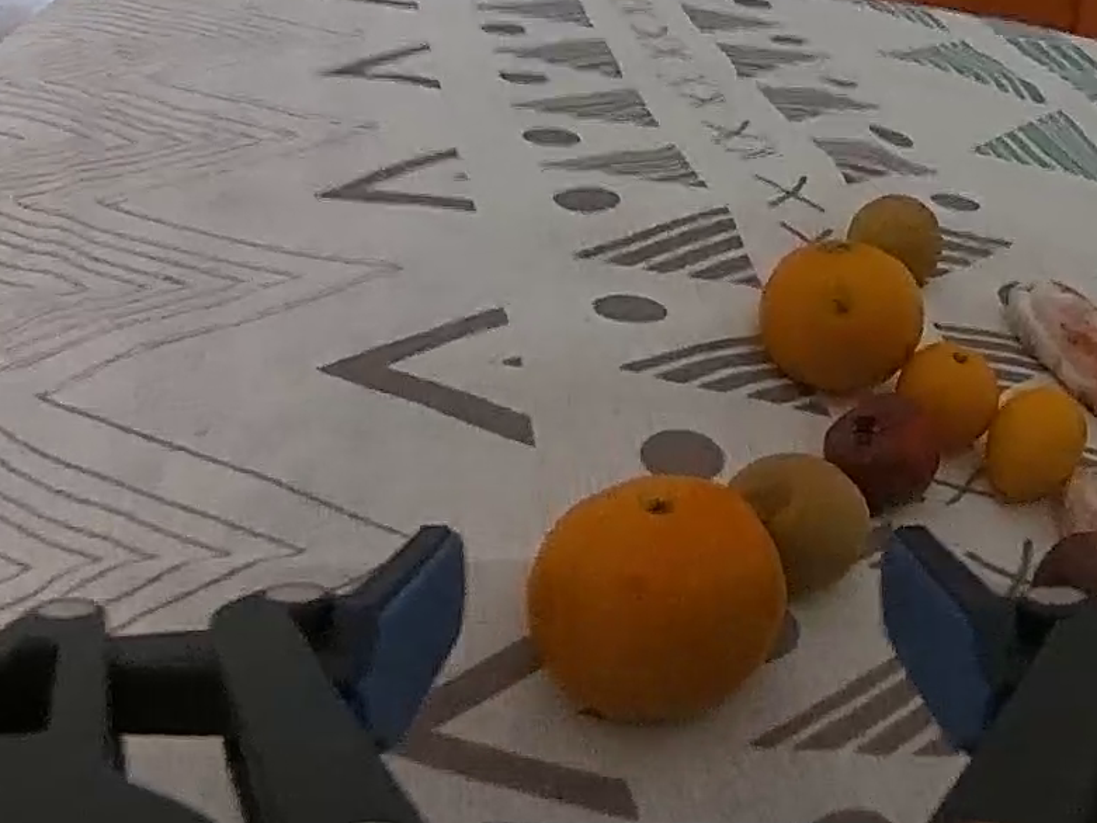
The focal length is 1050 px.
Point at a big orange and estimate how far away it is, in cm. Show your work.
Position in the image: (655, 587)
Opposite edges: (535, 648), (777, 552)
Size in pixels = sqrt((777 - 535)**2 + (648 - 552)**2) = 260 px
True size ~ 4.2 cm
Depth = focal length * true size / size in pixels = 1050 * 4.2 / 260 = 17.0 cm
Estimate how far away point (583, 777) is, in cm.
15.5
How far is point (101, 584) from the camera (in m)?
0.16
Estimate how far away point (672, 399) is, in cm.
23.2
